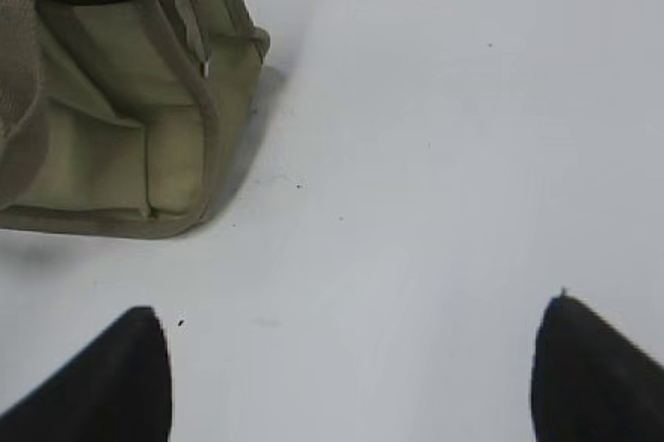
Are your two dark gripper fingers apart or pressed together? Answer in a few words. Apart
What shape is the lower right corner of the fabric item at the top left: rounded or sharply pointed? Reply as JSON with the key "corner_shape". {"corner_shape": "rounded"}
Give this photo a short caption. Olive fabric bag on a white surface
distance from fingertips to the bag at (55, 71)? (Unit: millimeters) Tell me briefly. About 279 mm straight-line.
